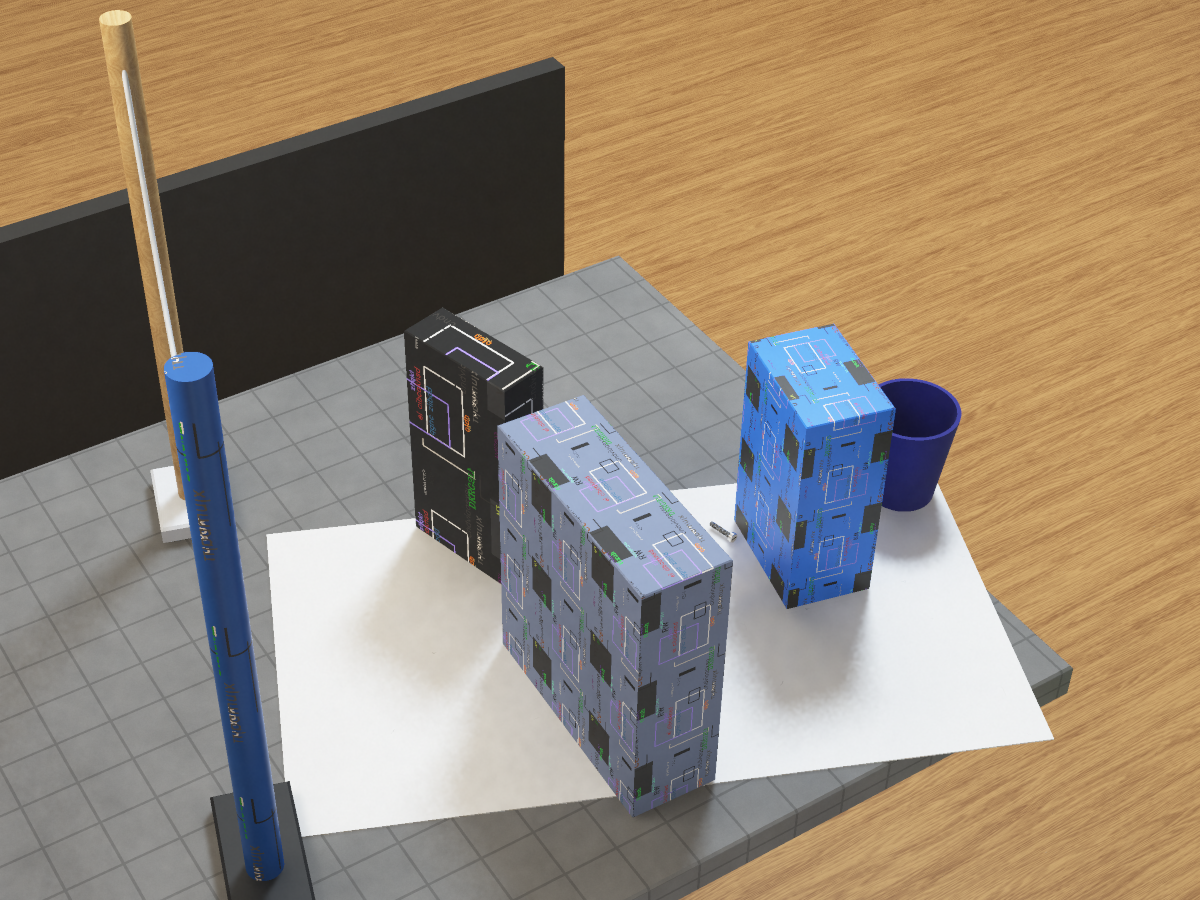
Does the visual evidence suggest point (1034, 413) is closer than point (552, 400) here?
No

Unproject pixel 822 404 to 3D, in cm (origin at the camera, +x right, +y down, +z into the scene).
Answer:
(14.6, -3.0, 130.7)

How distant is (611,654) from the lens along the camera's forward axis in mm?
1197

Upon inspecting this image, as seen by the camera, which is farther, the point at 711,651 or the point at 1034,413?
the point at 1034,413

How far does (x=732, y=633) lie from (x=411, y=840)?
276mm

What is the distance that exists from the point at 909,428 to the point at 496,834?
1.512ft

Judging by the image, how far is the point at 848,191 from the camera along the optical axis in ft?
10.774

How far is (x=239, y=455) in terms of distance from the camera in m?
1.515

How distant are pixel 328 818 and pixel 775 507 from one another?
37.0cm

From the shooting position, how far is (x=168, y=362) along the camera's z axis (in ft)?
3.140

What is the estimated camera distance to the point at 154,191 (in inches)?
50.51

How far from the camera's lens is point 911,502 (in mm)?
1469

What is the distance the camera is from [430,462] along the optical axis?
1397 millimetres

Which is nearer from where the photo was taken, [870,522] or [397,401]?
[870,522]

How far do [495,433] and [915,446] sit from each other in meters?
0.311

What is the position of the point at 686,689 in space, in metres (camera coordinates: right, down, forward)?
(0.052, 0.145, 1.204)

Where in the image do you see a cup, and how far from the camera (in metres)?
(918, 456), 1.430 metres

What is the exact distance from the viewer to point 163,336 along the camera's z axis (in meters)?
1.354
